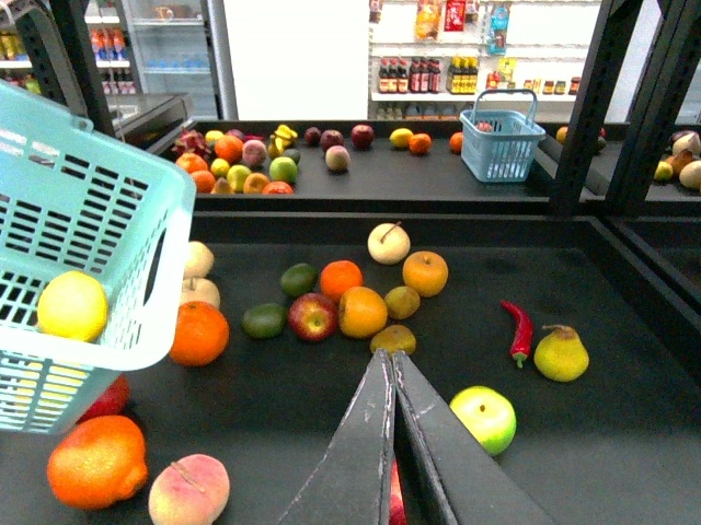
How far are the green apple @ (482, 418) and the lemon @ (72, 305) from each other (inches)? I'd say 19.4 inches.
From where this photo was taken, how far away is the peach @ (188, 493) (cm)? Roughly 44.1 centimetres.
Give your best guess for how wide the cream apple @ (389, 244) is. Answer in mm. The cream apple @ (389, 244): about 90 millimetres.
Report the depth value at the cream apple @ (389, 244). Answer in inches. The depth is 35.6 inches.
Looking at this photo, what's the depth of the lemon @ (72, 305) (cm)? Its depth is about 48.7 centimetres.
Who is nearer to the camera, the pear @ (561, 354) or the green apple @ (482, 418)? The green apple is closer.
